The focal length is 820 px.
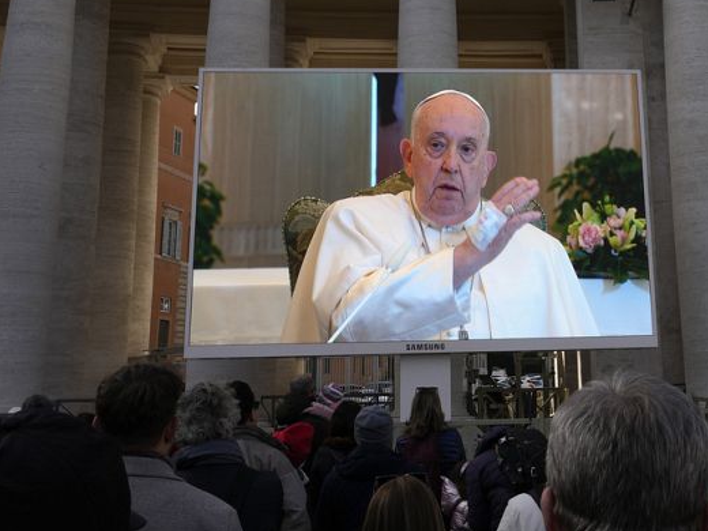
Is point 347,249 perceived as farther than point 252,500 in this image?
Yes

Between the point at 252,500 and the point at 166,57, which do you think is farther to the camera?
the point at 166,57

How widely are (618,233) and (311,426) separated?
7.70m

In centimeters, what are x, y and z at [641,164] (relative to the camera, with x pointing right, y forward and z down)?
(461, 1294, -162)

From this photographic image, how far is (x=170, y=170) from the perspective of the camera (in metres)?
41.7

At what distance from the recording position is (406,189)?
12772 millimetres

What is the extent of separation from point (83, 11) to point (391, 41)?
927 cm

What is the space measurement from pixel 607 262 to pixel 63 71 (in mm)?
10321

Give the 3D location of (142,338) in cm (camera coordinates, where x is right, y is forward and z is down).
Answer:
(-629, 2498, 216)

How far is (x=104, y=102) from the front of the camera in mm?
20589

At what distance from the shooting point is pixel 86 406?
18.6 m

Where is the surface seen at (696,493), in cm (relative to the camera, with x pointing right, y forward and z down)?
(68, 163, 46)

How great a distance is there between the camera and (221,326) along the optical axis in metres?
12.4

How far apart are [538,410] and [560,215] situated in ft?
15.1

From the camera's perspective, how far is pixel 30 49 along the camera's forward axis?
1510 centimetres

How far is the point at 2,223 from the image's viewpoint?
14612mm

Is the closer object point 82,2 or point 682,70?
point 682,70

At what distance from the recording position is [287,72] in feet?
43.4

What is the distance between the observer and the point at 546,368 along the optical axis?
17800 millimetres

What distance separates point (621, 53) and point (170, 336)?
29963mm

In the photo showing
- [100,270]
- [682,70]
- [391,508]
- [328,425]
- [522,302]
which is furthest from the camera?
[100,270]

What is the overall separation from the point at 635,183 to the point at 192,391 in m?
10.5

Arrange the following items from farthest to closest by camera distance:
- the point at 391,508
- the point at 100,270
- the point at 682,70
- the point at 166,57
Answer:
the point at 166,57 → the point at 100,270 → the point at 682,70 → the point at 391,508
